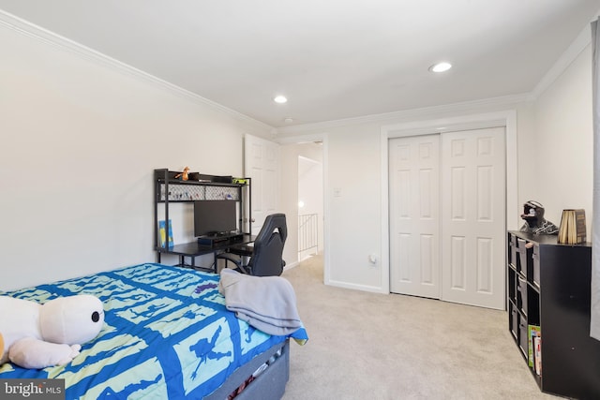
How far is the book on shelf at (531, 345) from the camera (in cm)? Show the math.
Opposite edges: (534, 324), (533, 368)
Actual span ≈ 30.8 cm
Apparent span = √((534 - 533)² + (368 - 324)²) = 44 px
Focal length ≈ 270 px
Depth = focal length · actual span / apparent span = 270 · 30.8 / 44 = 189.0 cm
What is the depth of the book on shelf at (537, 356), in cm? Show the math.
Opposite edges: (537, 336), (538, 375)
Actual span ≈ 26.7 cm
Apparent span = √((538 - 537)² + (375 - 336)²) = 39 px
Depth = focal length · actual span / apparent span = 270 · 26.7 / 39 = 184.8 cm
